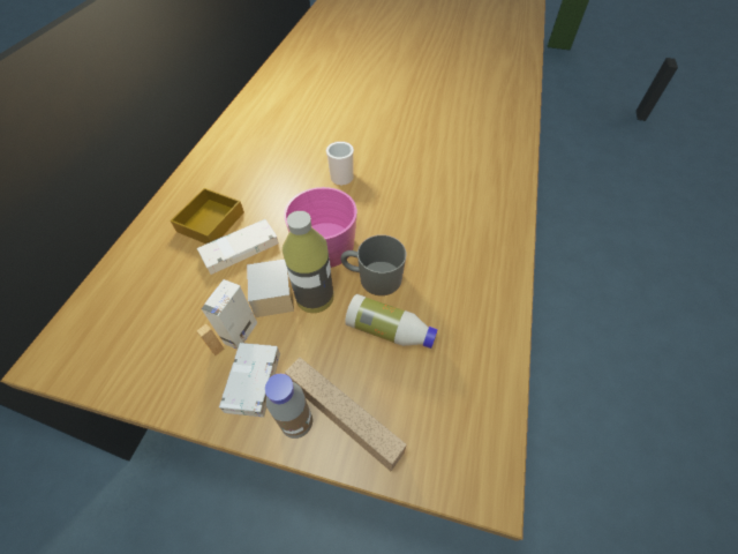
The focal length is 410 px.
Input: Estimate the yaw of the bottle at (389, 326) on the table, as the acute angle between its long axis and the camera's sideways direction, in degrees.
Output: 22
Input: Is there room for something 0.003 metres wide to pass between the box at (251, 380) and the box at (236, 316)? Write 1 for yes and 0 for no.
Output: 1
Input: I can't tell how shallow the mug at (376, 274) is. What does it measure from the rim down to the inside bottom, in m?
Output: 0.065
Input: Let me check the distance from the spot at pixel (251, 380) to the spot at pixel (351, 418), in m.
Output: 0.151
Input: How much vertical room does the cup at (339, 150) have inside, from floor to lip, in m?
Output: 0.064
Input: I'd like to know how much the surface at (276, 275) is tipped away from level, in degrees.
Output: 0
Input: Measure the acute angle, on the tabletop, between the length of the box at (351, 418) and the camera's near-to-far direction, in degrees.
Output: 50
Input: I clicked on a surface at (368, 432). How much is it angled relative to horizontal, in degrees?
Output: 1
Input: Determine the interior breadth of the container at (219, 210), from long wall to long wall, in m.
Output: 0.079
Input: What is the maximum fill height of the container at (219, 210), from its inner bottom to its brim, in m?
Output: 0.027
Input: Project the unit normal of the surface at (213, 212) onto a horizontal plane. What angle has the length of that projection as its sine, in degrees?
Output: 0
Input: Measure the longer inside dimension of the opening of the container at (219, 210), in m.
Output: 0.090
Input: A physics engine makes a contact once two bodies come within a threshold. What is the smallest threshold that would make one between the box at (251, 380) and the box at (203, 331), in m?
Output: 0.030
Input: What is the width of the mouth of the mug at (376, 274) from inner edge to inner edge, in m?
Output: 0.073
